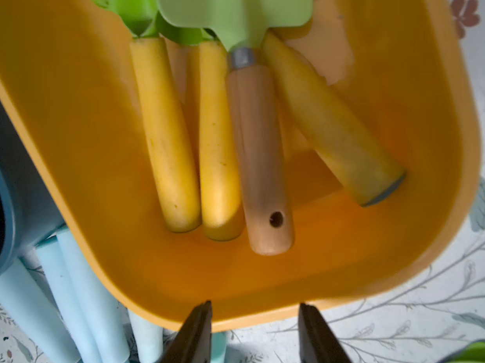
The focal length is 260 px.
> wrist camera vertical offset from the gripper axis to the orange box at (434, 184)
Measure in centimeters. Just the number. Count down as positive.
-4.1
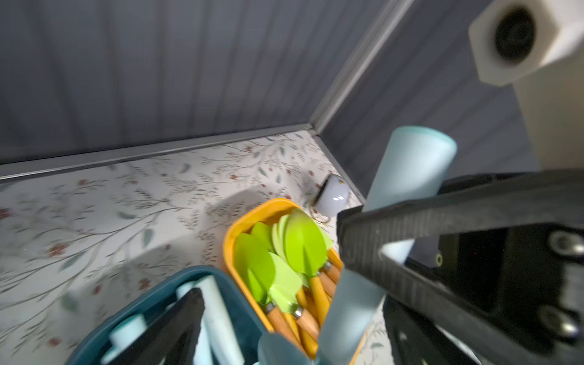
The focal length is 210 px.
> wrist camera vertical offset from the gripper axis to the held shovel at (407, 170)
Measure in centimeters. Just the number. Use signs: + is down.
-5.9
